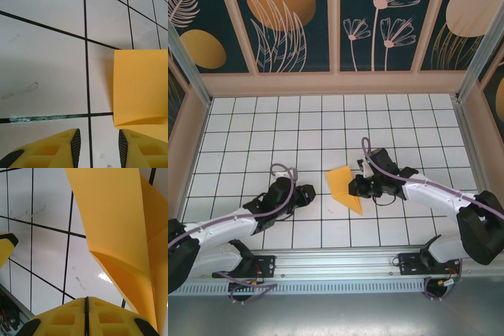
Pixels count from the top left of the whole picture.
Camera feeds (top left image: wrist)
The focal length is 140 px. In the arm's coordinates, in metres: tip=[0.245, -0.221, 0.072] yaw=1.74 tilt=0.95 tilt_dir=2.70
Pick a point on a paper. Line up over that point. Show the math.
Paper: at (144, 87)
Spot straight below the gripper: (60, 130)
Offset right in the image ≈ 0.102 m
Offset up in the image ≈ 0.055 m
Image right, in the arm's axes = (cos(yaw), sin(yaw)) = (cos(1.74), sin(1.74)) = (-0.168, 0.986)
Image up, in the arm's axes = (-sin(yaw), cos(yaw)) = (-0.986, -0.168)
Move = offset right · image right + offset up · image up = 0.102 · (-0.168, 0.986) + 0.055 · (-0.986, -0.168) = (-0.071, 0.091) m
Goal = tip + move = (0.245, -0.221) + (-0.071, 0.091) = (0.174, -0.130) m
Length of the move = √((-0.071)² + 0.091²) = 0.115 m
Already lined up (within 0.02 m)? 0.115 ≥ 0.02, so no
